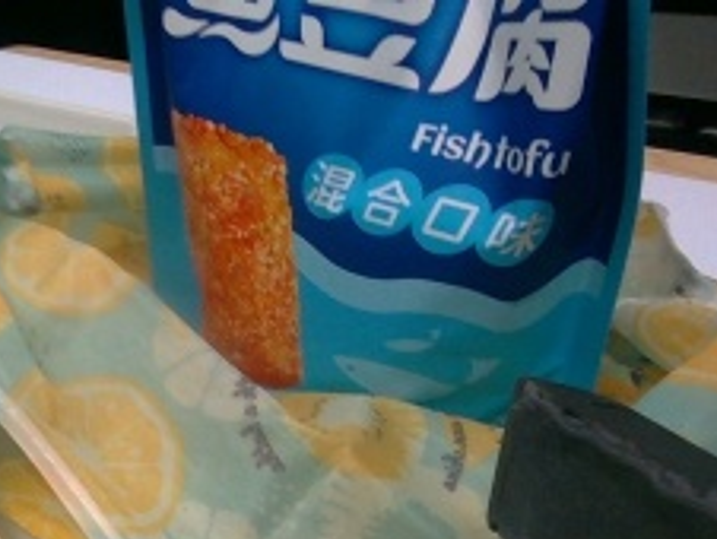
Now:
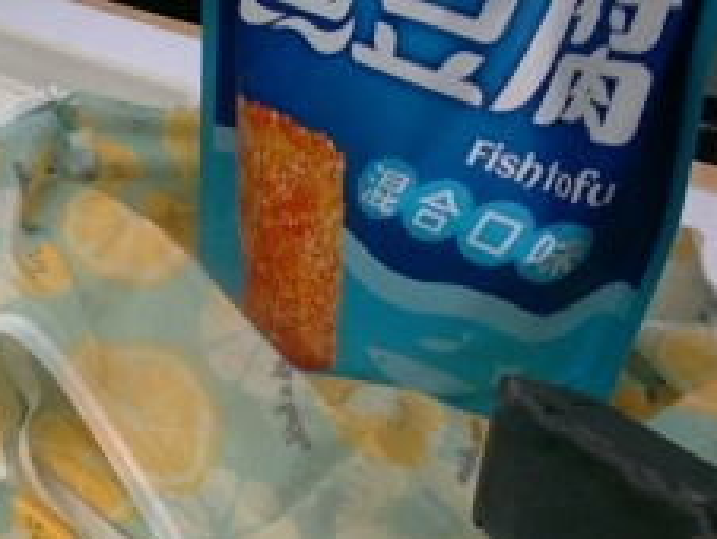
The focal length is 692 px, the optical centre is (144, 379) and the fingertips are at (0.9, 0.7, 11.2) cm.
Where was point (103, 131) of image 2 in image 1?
[40, 164]
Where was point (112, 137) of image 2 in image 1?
[51, 169]
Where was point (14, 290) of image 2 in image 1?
out of view
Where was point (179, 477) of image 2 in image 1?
[145, 515]
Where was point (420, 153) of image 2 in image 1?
[362, 145]
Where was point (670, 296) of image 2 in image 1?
[642, 272]
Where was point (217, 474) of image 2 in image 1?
[186, 508]
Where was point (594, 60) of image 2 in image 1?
[529, 26]
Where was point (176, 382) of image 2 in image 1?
[133, 413]
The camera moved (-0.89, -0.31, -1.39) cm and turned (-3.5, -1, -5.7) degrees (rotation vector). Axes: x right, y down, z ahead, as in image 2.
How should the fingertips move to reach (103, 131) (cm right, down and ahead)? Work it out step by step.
In image 1: (40, 164)
Lens distortion: small
With the camera's turn undone = (40, 164) rotated by (3.5, 1, 5.7) degrees = (75, 108)
Parallax in x = 75 - 103 = -28 px
Pixels from centre = 75 - 144 = -69 px
Depth = (focal length · move right - pixels from centre · move ahead) / parallax = (692 · (-0.89) - (-69) · (-1.39)) / (-28) = (-615.88 - 95.91) / (-28) = -711.79 / (-28) = 25.4 cm
Right of the camera = (x - centre x) · depth / focal length = (103 - 144) · 25.4 / 692 = -1.5 cm
Down from the camera = (y - centre y) · depth / focal length = (131 - 379) · 25.4 / 692 = -9.1 cm
Offset = (right, down, depth) - fingertips = (-1.5, -9.1, 25.4) - (0.9, 0.7, 11.2) = (-2.4, -9.8, 14.2) cm
Is that point where the fingertips would close? no
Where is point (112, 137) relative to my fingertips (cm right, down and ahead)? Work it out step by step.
In image 1: (51, 169)
Lens distortion: small
With the camera's turn undone = (51, 169) rotated by (3.5, 1, 5.7) degrees = (85, 115)
Parallax in x = 85 - 112 = -27 px
Pixels from centre = 85 - 144 = -59 px
Depth = (focal length · move right - pixels from centre · move ahead) / parallax = (692 · (-0.89) - (-59) · (-1.39)) / (-27) = (-615.88 - 82.01) / (-27) = -697.89 / (-27) = 25.8 cm
Right of the camera = (x - centre x) · depth / focal length = (112 - 144) · 25.8 / 692 = -1.2 cm
Down from the camera = (y - centre y) · depth / focal length = (137 - 379) · 25.8 / 692 = -9.0 cm
Offset = (right, down, depth) - fingertips = (-1.2, -9.0, 25.8) - (0.9, 0.7, 11.2) = (-2.1, -9.7, 14.6) cm
Is that point where the fingertips would close? no
